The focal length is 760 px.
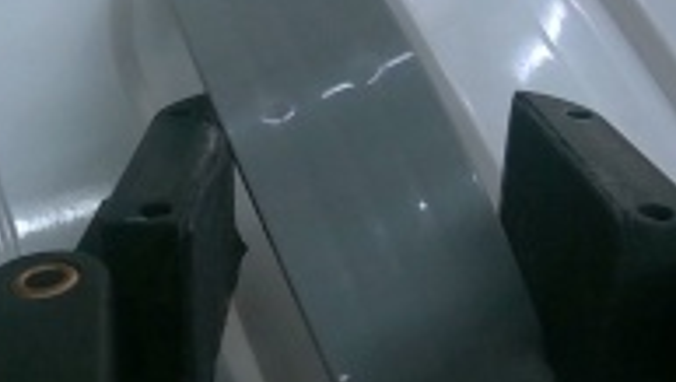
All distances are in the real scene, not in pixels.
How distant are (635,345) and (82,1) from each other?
0.375ft

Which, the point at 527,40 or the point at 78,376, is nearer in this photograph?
the point at 78,376

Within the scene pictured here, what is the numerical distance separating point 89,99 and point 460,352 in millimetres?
86

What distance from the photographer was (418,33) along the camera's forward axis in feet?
0.49

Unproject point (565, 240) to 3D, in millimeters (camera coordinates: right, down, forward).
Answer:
(25, 5, 84)

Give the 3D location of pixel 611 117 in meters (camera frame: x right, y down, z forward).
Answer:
(0.053, -0.014, 0.149)

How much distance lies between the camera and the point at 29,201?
0.13 m

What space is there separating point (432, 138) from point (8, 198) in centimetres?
7.7

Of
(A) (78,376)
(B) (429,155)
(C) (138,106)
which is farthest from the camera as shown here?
(C) (138,106)

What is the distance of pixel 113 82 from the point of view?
0.14 metres

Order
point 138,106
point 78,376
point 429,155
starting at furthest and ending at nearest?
point 138,106, point 429,155, point 78,376

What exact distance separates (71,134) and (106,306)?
0.07 metres

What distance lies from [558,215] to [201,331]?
0.04 meters

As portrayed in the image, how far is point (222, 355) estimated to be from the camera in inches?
4.88

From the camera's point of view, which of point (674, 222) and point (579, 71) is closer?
point (674, 222)

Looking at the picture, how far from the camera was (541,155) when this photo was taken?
0.09 meters

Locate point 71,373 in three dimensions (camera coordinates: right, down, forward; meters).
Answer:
(-0.021, 0.014, 0.059)

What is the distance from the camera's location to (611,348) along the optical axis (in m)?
0.08

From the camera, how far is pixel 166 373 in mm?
75

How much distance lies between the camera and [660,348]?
0.08 m

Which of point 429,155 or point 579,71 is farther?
point 579,71

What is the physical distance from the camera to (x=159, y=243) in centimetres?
7.3
